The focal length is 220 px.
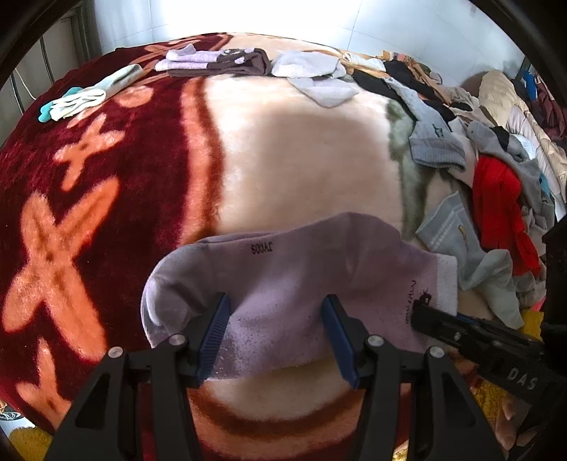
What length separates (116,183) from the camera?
0.450 ft

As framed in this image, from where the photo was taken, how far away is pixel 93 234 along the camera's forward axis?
0.121 metres

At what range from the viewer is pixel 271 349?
0.107 meters

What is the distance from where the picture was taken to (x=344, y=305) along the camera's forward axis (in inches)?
4.80

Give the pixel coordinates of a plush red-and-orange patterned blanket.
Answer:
(89,170)

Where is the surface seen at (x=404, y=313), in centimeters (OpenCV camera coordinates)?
(8.9, 4.9, 12.5)

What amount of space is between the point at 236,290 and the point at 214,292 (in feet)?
0.040

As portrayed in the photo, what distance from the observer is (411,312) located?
125mm

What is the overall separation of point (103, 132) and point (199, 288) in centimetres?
20.2

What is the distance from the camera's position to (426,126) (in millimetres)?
183

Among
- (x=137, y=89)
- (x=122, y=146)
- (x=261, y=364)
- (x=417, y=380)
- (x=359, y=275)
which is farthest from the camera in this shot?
(x=137, y=89)

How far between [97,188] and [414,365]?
0.767 feet

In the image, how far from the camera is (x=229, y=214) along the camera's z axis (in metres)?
0.144

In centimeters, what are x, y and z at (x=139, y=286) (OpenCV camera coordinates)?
(-8.6, 2.8, 11.8)

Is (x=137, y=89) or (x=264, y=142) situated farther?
(x=137, y=89)

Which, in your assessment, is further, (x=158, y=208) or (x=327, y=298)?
(x=158, y=208)

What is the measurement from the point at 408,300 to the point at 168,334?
152 mm

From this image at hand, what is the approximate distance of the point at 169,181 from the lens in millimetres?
144
